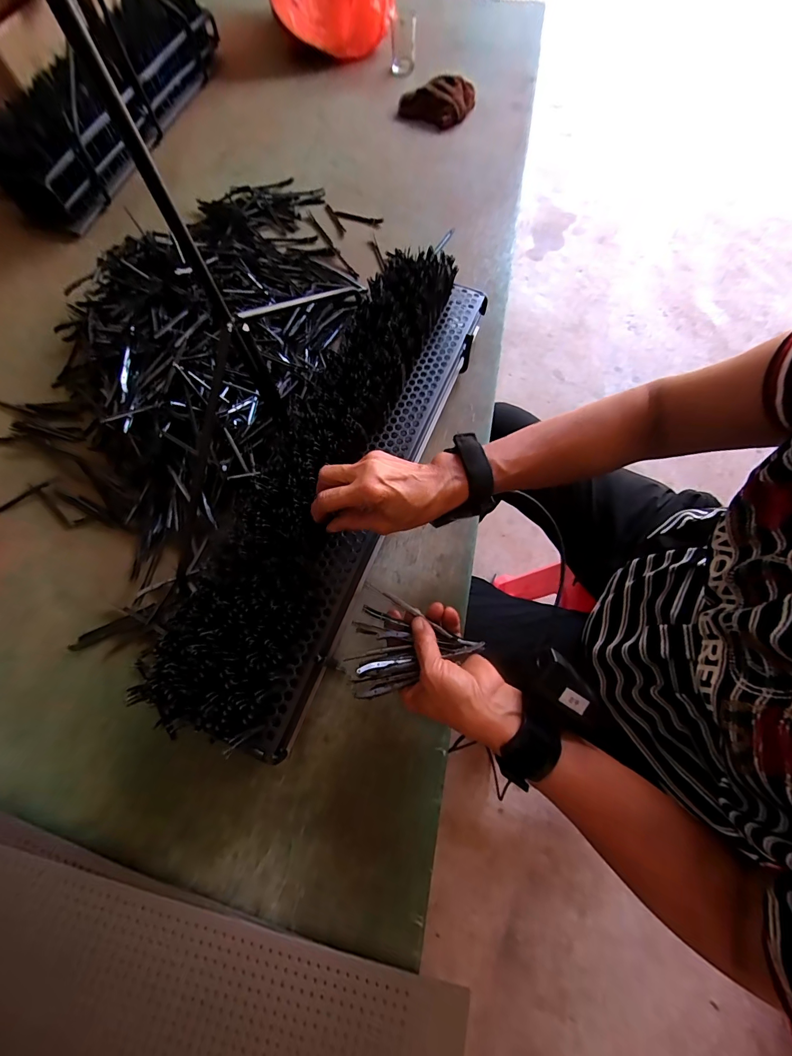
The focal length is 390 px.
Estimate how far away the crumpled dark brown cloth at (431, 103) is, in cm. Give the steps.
Edges: (402, 120), (471, 82)
Real size ≈ 15.2 cm
Size in pixels = √((471 − 402)² + (120 − 82)²) = 79 px
Distance from the camera = focal length × real size ÷ size in pixels = 390 × 15.2 ÷ 79 = 75.0 cm
